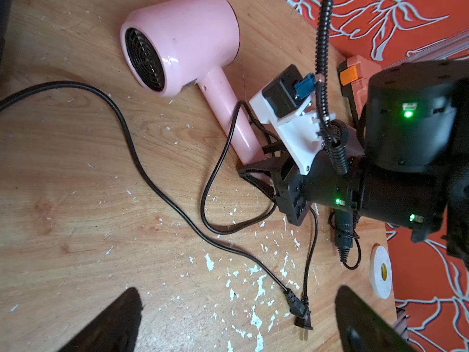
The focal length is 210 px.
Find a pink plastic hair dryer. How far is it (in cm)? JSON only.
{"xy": [179, 36], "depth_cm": 19.6}
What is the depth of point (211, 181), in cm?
26.6
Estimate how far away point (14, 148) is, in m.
0.163
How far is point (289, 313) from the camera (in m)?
0.330
